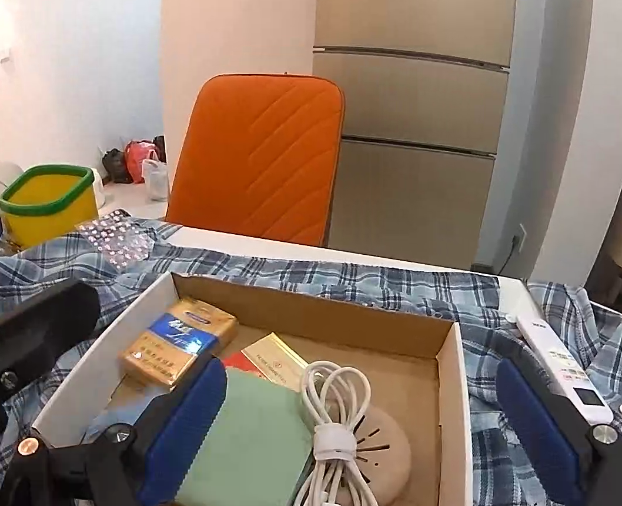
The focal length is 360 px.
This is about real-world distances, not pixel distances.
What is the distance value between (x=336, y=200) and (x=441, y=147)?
1.127ft

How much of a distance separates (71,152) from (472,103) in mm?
2869

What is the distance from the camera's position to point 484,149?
867mm

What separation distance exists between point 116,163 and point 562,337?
311.6 cm

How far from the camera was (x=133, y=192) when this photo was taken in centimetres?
253.1

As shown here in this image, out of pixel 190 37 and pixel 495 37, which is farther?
pixel 190 37

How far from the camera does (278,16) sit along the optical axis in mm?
1275

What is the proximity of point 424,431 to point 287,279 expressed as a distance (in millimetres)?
201

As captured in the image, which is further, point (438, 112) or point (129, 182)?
point (129, 182)

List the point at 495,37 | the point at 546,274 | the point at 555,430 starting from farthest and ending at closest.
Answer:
1. the point at 546,274
2. the point at 495,37
3. the point at 555,430

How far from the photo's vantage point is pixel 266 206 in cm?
60.8

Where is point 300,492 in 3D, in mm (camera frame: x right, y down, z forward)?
(-9, 122, 156)

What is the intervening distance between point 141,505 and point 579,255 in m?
1.328

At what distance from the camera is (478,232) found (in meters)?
0.990

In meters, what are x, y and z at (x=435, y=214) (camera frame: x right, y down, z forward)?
(0.359, -0.113, 0.999)

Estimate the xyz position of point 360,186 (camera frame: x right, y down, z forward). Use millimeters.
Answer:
(141, -192, 1021)

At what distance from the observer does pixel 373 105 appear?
2.935 feet

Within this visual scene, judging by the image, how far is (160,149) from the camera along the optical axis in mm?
2700

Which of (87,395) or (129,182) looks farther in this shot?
(129,182)

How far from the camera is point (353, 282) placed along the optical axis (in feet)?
1.159

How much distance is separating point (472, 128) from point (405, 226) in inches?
13.83

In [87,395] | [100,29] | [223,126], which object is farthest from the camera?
[100,29]

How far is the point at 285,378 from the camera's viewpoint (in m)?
0.224
